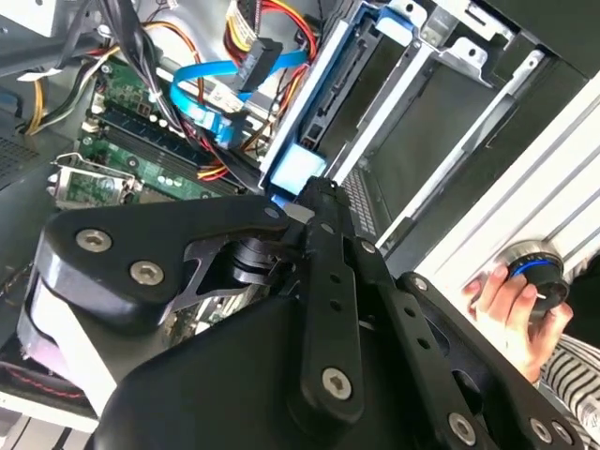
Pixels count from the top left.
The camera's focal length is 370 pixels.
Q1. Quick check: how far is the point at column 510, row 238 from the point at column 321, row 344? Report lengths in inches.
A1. Around 16.5 inches, point to point.

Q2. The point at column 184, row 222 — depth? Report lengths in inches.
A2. That's 3.5 inches.

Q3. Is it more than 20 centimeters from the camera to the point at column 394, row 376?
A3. No

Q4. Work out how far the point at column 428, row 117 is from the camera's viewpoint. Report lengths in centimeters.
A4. Roughly 27.7 centimeters from the viewpoint.

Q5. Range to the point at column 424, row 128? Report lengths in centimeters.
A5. 27.6 centimeters, roughly.

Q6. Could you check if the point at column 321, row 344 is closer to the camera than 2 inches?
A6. No

